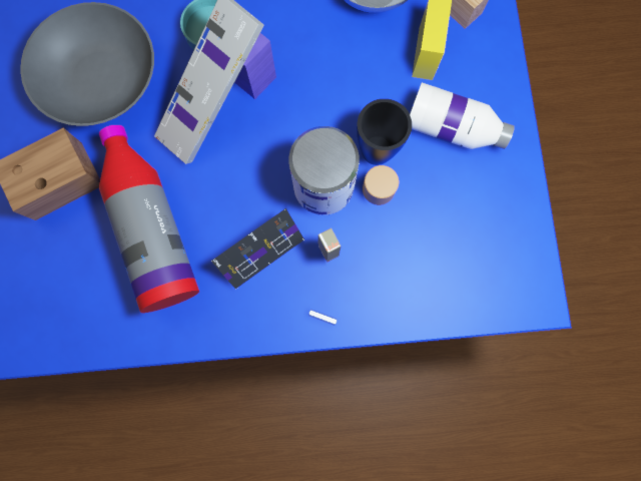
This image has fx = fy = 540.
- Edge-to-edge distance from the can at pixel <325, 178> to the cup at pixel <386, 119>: 1.5 cm
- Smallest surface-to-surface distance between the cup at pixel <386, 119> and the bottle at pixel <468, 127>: 1.5 cm
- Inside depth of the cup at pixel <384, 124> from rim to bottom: 7.9 cm
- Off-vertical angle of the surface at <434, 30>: 90 deg
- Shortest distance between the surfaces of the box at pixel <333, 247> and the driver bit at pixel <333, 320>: 5.9 cm
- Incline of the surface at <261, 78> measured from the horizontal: 90 deg
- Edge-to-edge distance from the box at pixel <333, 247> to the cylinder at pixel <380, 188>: 6.8 cm
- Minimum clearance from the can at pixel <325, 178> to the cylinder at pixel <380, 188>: 1.1 cm
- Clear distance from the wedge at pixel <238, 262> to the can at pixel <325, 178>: 2.1 cm
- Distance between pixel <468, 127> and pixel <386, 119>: 9.6 cm
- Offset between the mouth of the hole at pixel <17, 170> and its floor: 0.5 cm
